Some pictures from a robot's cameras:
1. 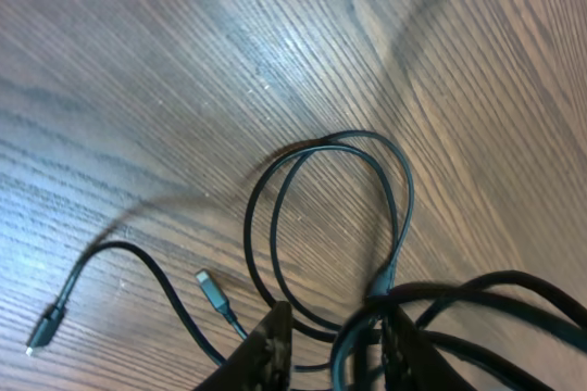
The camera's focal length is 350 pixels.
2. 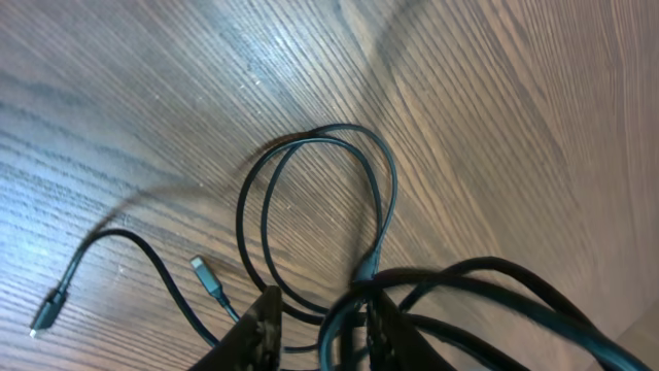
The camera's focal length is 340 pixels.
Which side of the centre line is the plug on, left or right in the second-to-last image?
left
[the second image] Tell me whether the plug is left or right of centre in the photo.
left
